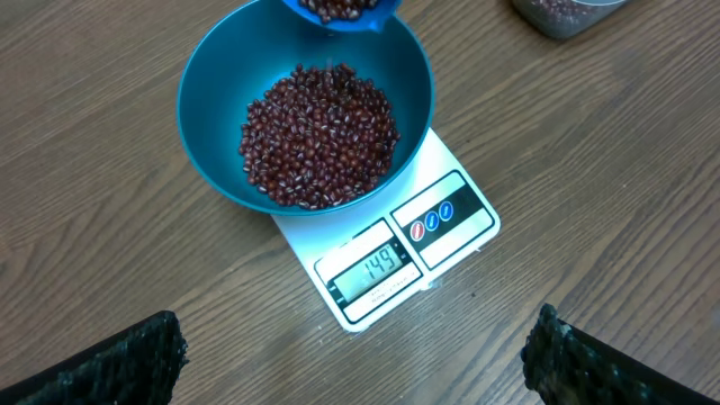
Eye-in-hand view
The straight-line distance between the gripper tips and the blue bowl at [263, 39] is 26cm.
The photo places the white scale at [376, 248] at a depth of 29cm.
The white scale is positioned to the gripper's right.
